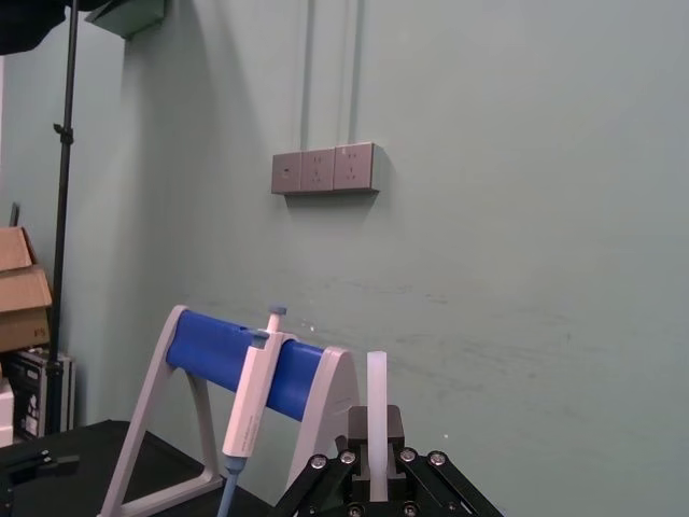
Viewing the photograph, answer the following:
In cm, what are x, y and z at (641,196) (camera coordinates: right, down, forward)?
(40.0, -9.4, 57.5)

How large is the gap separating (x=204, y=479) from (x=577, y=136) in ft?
2.44

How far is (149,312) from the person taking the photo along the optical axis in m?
1.28

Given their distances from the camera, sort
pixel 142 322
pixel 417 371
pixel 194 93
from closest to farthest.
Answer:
pixel 417 371
pixel 194 93
pixel 142 322

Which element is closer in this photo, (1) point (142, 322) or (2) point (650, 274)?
(2) point (650, 274)

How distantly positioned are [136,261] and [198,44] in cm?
67.1

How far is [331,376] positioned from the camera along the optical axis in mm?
378

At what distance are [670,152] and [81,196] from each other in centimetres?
174.2

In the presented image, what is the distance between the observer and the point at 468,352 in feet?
2.33

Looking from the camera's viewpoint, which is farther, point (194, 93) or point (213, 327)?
point (194, 93)

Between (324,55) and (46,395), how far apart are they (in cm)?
108.1

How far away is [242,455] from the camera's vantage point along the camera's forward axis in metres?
0.40

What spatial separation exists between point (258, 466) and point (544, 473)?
0.63 m

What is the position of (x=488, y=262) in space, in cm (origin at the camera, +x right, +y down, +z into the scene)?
(22.8, -0.5, 69.3)

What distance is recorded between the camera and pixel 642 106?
0.57 meters

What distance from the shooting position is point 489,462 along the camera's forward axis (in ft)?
2.26

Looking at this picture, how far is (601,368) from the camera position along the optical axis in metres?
0.60

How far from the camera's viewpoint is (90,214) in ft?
4.96

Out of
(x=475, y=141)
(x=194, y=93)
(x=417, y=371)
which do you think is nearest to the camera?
(x=475, y=141)

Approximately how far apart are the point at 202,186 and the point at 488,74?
76.8 cm

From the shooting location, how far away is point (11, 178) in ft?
6.67

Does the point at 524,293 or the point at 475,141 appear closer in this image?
the point at 524,293

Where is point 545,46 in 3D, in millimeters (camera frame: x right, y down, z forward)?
(302, -335, 645)
